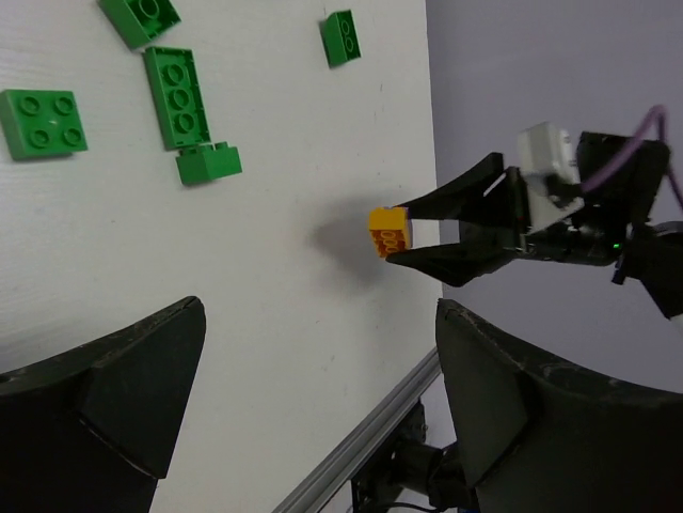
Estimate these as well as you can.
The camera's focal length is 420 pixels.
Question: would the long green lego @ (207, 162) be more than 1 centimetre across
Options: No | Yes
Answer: Yes

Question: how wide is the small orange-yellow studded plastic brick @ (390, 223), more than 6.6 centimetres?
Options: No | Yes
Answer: No

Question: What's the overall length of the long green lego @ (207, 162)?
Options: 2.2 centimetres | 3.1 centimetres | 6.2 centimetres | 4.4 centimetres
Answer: 4.4 centimetres

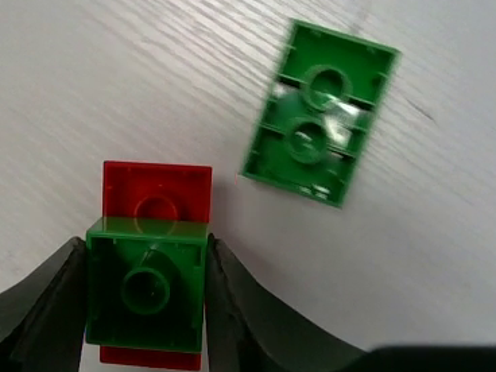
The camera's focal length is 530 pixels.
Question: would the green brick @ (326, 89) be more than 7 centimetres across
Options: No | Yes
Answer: No

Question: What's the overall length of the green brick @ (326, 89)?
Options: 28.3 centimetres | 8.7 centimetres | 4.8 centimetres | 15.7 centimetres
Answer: 4.8 centimetres

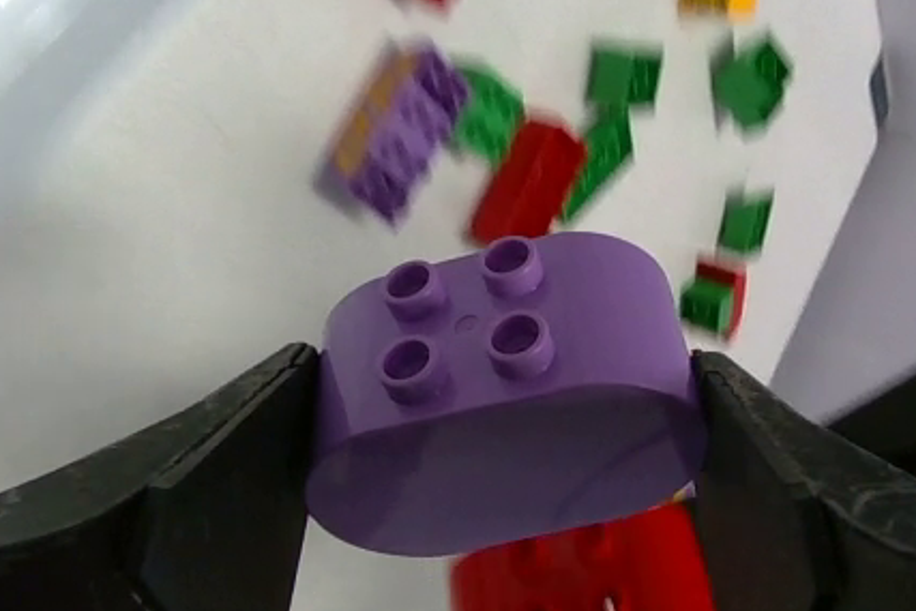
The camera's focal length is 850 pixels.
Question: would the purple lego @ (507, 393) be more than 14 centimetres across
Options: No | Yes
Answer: No

